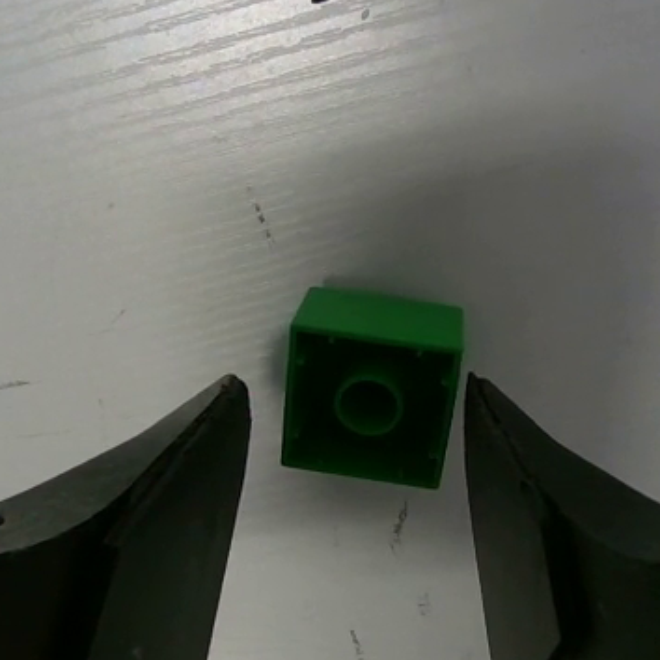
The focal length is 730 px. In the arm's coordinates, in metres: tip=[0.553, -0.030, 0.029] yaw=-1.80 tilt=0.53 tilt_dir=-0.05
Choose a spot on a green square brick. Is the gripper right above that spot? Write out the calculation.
Green square brick: at (375, 358)
Where the gripper would land: (355, 394)
Error right in the image ≈ 0.005 m
Error up in the image ≈ 0.009 m
Image right, in the arm's axes = (cos(yaw), sin(yaw)) = (cos(-1.80), sin(-1.80)) = (-0.227, -0.974)
Image up, in the arm's axes = (-sin(yaw), cos(yaw)) = (0.974, -0.227)
Move = error right · image right + error up · image up = 0.005 · (-0.227, -0.974) + 0.009 · (0.974, -0.227) = (0.008, -0.007) m
New position = tip + move = (0.553, -0.030) + (0.008, -0.007) = (0.561, -0.037) m
Distance to move = √(0.008² + (-0.007)²) = 0.011 m
Lined up (within 0.02 m)? 0.011 < 0.02, so yes
